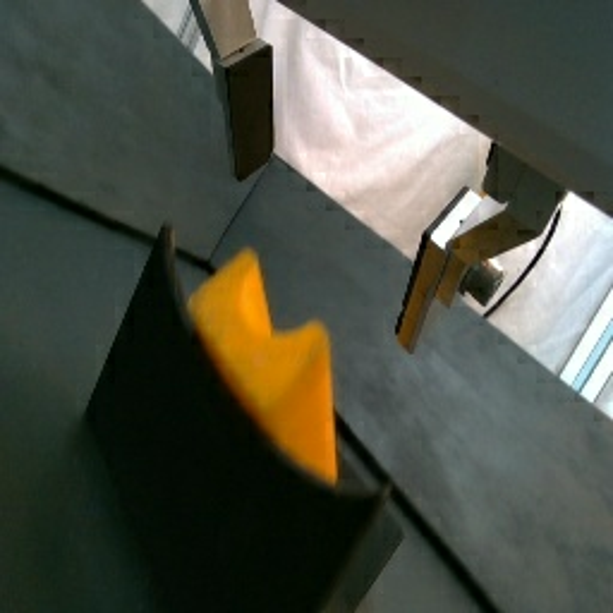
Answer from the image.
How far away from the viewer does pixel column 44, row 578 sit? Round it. It's roughly 11 centimeters from the lens.
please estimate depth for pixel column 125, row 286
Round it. Close to 29 centimeters.
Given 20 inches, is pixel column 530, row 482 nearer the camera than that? yep
